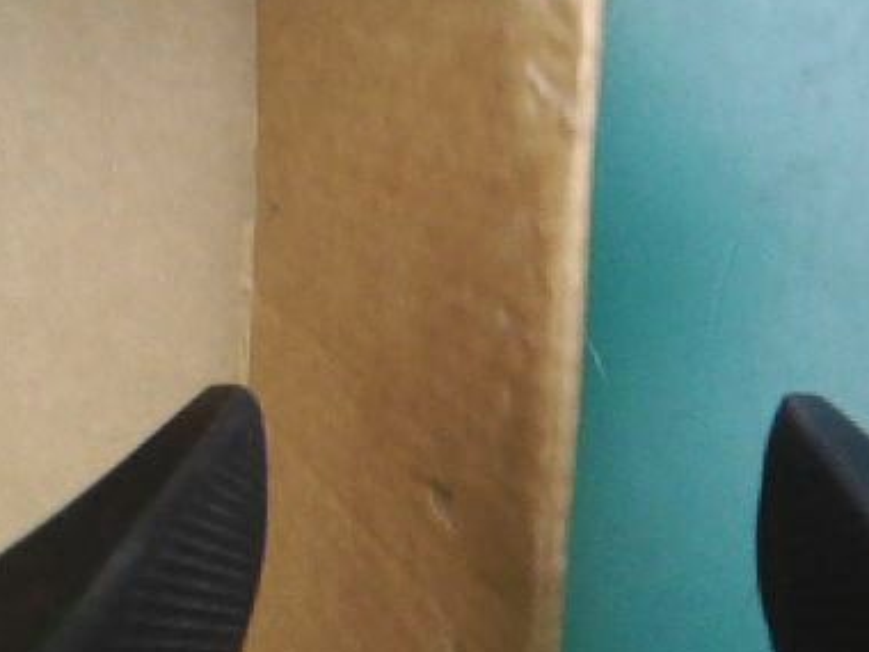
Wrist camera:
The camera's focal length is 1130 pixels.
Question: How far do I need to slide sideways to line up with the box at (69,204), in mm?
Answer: left: 89 mm

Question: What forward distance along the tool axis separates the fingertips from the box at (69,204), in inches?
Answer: around 4.3 in

